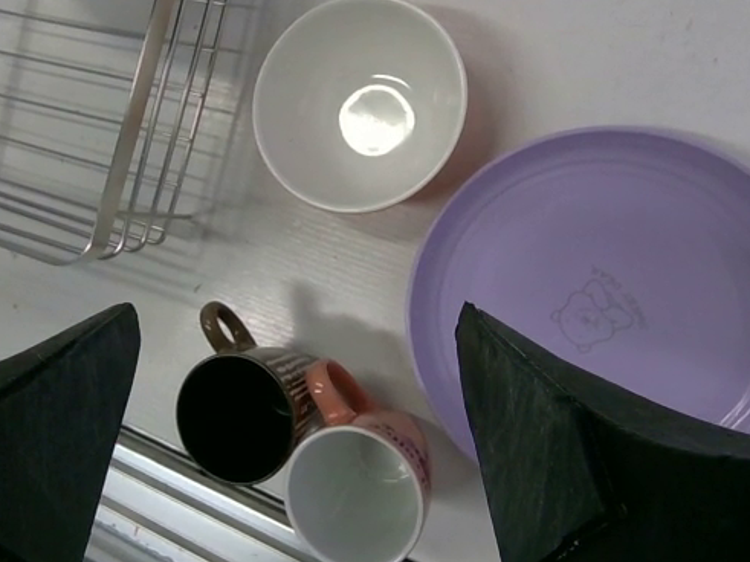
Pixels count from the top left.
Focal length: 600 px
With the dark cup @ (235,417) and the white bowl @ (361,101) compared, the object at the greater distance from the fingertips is the white bowl.
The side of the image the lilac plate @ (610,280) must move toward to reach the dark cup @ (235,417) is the left.
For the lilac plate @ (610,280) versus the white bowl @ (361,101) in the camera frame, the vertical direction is down.
